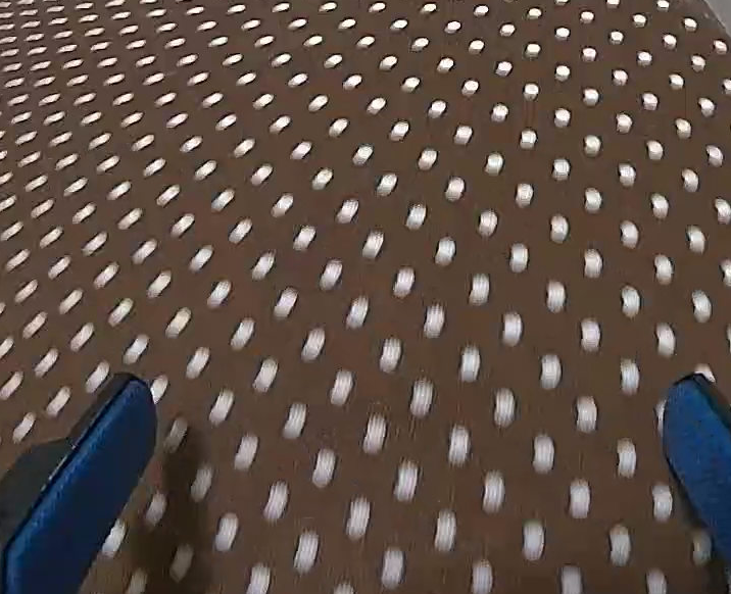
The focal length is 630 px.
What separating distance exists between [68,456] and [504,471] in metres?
0.078

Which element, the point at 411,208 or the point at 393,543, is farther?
the point at 411,208

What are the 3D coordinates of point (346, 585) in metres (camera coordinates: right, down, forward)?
(-0.004, 0.055, 0.112)

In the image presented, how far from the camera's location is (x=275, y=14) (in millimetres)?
192

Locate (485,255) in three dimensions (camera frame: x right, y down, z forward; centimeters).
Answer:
(2.7, -0.9, 14.0)

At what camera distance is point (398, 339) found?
134 millimetres

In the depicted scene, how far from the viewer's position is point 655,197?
0.457 ft

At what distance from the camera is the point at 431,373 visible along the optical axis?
5.09 inches

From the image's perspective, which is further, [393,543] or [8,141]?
[8,141]

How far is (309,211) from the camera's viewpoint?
0.153m

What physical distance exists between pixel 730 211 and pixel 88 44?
0.218m

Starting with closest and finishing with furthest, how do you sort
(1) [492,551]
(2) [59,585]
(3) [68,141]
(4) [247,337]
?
(2) [59,585]
(1) [492,551]
(4) [247,337]
(3) [68,141]

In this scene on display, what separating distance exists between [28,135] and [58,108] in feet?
0.046

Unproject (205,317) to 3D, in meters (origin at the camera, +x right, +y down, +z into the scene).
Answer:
(-0.037, 0.005, 0.143)

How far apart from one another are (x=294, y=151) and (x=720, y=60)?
0.419 ft

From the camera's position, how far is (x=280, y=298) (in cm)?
14.3

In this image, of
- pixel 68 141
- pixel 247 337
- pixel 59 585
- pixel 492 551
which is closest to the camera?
pixel 59 585

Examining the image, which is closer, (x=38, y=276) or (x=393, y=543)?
(x=393, y=543)

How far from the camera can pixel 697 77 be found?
15.4 centimetres

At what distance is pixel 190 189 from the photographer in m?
0.162

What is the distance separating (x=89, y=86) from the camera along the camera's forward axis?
0.627ft

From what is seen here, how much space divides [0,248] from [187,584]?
0.364ft

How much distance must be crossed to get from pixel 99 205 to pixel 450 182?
9.7 centimetres
